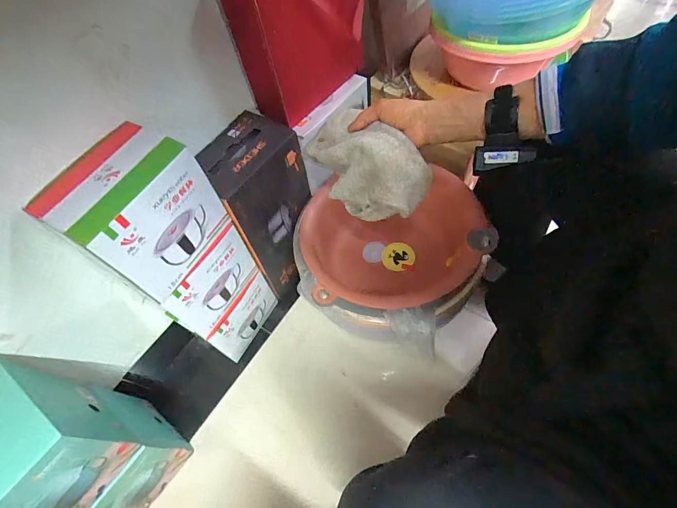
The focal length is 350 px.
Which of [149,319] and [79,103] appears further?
[149,319]

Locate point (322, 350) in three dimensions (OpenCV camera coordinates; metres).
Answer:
(-0.035, 0.205, 0.755)

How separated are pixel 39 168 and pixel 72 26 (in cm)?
17.1

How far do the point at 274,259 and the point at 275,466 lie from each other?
0.401m

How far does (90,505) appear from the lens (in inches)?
19.88

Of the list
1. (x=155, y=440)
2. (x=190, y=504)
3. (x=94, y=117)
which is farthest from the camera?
(x=190, y=504)

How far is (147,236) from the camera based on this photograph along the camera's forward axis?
1.421 feet

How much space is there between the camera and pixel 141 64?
0.468 meters

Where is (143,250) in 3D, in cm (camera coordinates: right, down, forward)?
(-24.1, -0.5, 43.6)

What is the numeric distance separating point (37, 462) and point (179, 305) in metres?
0.233

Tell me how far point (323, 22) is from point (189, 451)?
0.837m

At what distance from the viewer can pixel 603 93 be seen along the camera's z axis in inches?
13.99

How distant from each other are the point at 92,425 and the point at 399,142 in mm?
567

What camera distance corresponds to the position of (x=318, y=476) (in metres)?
0.664

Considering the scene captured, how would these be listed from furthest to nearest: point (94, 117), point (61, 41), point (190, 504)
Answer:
point (190, 504)
point (94, 117)
point (61, 41)

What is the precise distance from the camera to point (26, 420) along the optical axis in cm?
41.6

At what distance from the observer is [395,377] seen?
2.438 feet

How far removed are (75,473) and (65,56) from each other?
51.0cm

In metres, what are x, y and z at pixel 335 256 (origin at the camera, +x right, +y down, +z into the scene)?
(-0.006, 0.006, 0.799)

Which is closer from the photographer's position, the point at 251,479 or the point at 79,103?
the point at 79,103

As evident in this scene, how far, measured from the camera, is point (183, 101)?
51.9cm

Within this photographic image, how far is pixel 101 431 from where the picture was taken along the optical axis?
482 mm

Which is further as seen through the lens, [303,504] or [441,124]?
[303,504]
